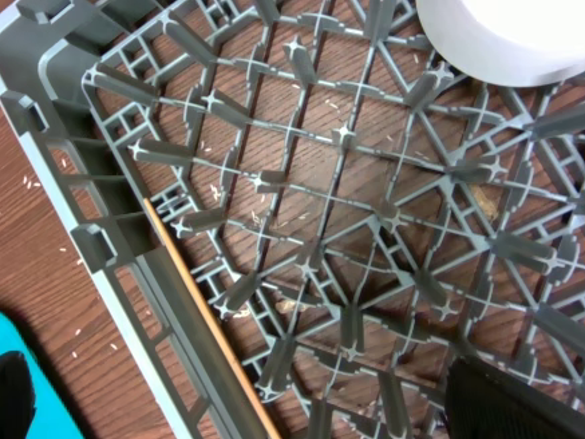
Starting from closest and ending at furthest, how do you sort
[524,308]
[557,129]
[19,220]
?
[557,129]
[524,308]
[19,220]

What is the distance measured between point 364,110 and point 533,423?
0.261 meters

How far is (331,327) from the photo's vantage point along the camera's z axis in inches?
12.86

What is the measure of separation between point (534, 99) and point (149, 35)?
268mm

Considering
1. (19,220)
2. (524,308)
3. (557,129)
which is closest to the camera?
(557,129)

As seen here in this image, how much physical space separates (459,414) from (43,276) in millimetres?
365

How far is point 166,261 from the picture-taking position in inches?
12.17

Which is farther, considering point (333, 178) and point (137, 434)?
point (137, 434)

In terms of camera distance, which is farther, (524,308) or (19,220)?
(19,220)

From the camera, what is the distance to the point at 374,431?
0.322 meters

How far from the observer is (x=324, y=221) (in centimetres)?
32.1

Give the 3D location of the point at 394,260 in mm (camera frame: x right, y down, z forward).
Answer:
(70, 29, 316)

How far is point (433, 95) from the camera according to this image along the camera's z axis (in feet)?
0.926

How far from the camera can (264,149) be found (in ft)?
1.058

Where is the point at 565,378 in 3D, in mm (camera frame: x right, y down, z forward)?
(180, 105, 312)

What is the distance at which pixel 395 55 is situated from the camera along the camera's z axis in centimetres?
30.3

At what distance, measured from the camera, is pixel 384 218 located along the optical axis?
30.7 cm

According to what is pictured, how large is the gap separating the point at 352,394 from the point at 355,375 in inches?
0.61

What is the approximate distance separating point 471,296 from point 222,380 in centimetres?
17.9

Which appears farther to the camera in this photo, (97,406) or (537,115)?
(97,406)

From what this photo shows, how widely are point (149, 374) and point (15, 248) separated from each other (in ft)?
0.691

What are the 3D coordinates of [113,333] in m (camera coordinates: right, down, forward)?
(-0.153, 0.097, 0.353)

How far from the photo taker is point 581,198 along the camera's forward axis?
28.8 centimetres
